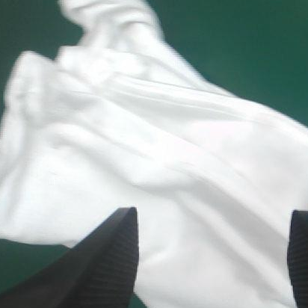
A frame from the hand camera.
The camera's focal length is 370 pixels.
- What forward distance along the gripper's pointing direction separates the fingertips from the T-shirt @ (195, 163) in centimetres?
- 13.5 centimetres.
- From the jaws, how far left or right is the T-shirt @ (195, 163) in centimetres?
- Left by 1.1 centimetres.
